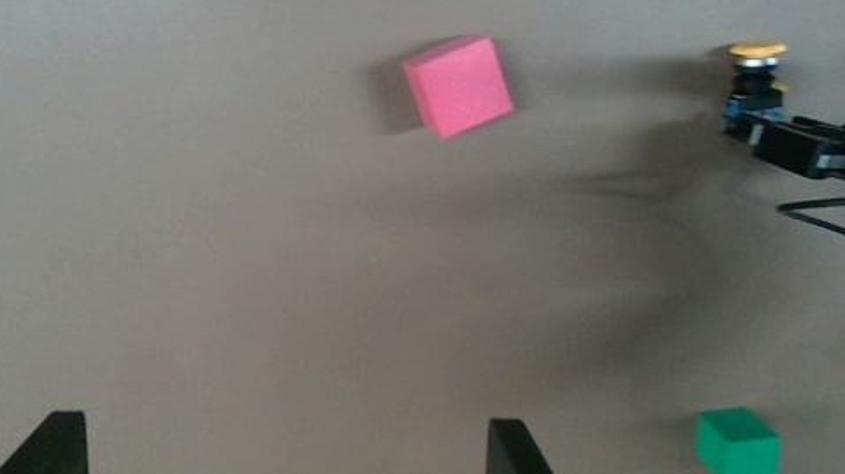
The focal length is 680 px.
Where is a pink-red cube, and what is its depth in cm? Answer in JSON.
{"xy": [455, 78], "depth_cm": 51.1}
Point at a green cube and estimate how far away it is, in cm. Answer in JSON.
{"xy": [736, 445], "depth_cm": 63.0}
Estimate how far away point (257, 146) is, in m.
0.575
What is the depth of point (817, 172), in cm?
50.2
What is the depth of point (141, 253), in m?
0.594
